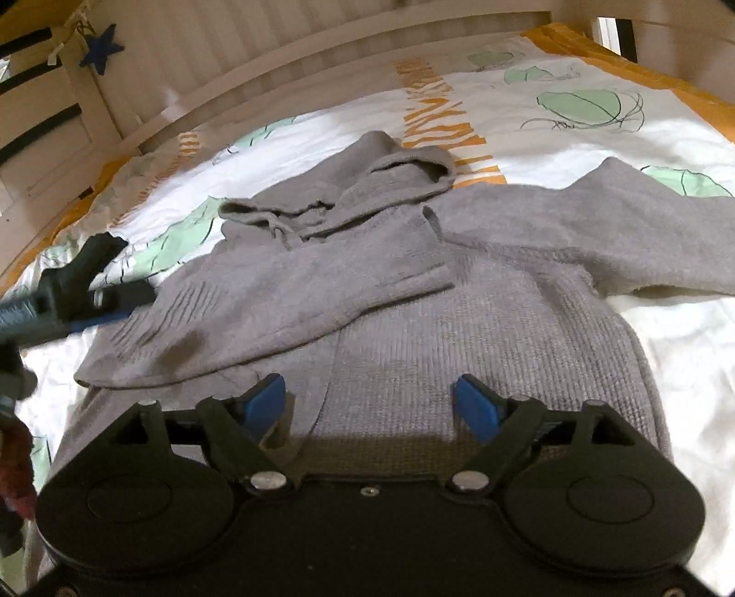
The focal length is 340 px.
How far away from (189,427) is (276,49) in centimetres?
123.7

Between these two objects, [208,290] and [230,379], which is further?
[208,290]

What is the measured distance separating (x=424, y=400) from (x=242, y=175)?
0.588m

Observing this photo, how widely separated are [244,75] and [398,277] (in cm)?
117.9

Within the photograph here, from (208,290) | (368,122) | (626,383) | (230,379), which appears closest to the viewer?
(626,383)

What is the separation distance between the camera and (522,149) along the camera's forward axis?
1.000 ft

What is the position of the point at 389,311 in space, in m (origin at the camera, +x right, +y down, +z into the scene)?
(0.010, 0.005, 0.201)

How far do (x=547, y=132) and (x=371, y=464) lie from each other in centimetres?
37.9

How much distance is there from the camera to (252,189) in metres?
0.505

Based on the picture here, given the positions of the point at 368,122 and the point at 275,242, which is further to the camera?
the point at 368,122

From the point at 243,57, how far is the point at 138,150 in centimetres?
64.1

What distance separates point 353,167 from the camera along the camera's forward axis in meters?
0.357

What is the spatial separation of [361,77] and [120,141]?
1.142 metres

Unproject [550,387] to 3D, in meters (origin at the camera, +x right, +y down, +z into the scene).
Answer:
(0.076, 0.037, 0.130)

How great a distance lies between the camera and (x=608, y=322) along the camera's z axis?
13.1 cm

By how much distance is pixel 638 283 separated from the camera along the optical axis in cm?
13.7

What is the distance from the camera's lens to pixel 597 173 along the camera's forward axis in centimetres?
19.6

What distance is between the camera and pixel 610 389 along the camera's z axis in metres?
0.113

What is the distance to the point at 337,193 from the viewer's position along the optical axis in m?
0.331

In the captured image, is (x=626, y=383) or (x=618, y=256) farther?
(x=618, y=256)

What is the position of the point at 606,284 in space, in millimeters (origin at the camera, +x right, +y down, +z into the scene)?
(122, -9, 149)

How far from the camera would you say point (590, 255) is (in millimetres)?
156

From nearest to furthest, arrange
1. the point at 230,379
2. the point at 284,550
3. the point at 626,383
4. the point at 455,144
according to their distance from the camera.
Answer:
the point at 284,550 → the point at 626,383 → the point at 230,379 → the point at 455,144
